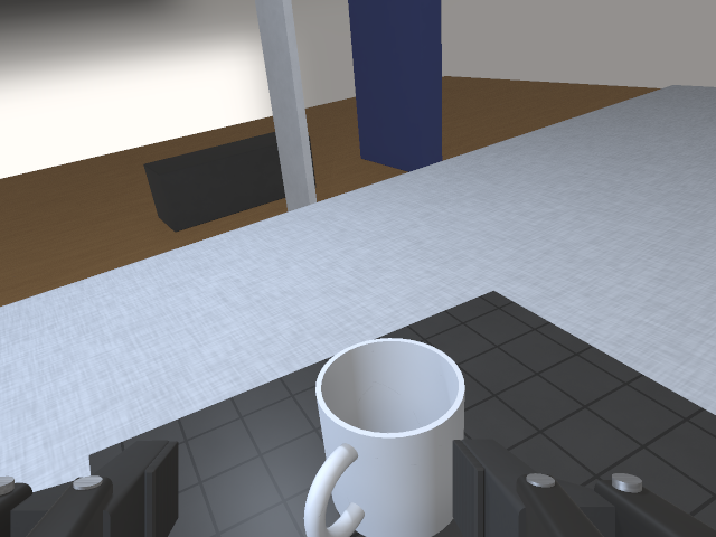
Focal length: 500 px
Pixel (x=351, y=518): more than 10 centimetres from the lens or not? yes
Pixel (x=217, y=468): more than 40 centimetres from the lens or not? no
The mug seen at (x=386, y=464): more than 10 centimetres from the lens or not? yes
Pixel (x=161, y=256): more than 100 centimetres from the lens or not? no
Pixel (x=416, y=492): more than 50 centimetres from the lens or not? no
